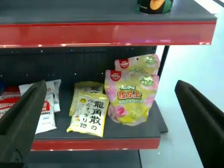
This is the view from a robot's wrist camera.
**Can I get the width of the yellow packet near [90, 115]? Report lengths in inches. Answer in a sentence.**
The yellow packet near [90, 115] is approximately 4.7 inches in width.

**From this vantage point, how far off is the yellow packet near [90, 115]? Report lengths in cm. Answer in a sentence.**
The distance from the camera to the yellow packet near [90, 115] is 63.9 centimeters.

